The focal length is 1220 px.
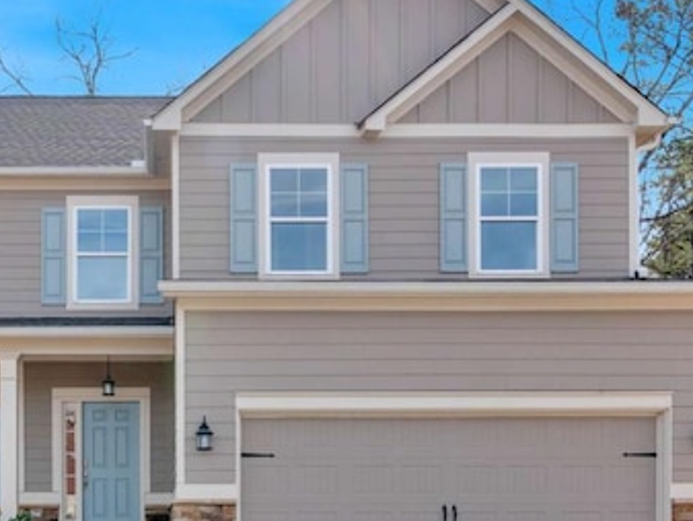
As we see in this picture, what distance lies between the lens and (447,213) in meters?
14.3

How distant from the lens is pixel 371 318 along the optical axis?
1356cm

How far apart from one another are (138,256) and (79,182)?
1.34m

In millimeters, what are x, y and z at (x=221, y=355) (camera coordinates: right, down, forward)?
(-1386, 1047, 13373)

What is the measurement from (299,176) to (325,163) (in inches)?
13.6

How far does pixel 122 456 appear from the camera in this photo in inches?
651

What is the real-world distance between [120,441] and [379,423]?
15.1 feet

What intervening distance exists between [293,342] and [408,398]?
1.41 meters

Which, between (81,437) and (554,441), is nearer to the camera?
(554,441)

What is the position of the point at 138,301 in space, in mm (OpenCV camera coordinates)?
(-2837, 562, 16449)

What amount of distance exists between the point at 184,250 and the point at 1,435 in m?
3.39

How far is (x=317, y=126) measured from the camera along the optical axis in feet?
46.7

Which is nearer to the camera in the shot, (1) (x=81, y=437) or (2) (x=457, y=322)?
(2) (x=457, y=322)

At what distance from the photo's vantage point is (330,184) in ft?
46.5

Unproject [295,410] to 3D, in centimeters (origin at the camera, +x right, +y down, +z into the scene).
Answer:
(-57, 166, 1341)

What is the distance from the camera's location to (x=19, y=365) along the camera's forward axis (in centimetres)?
1507

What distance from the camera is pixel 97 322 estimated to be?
1548cm

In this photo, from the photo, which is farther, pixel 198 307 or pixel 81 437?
pixel 81 437

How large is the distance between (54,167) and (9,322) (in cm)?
243

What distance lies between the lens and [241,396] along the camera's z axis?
1331cm

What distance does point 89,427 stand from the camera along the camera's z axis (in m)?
16.5
